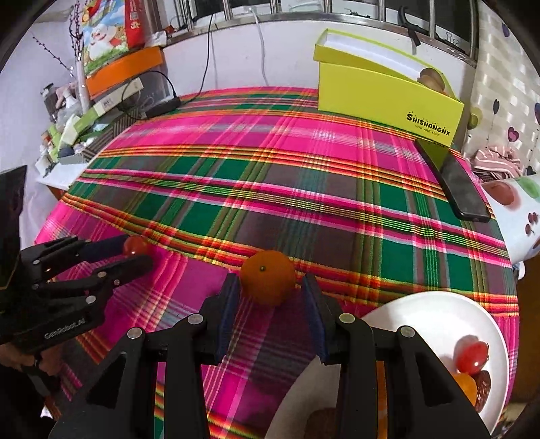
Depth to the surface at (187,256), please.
16.5 cm.
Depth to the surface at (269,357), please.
11.4 cm.
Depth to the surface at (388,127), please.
28.6 cm.
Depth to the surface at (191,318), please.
7.6 cm.
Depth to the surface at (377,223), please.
16.9 cm.
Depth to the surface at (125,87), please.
33.5 cm.
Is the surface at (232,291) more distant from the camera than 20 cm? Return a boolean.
False
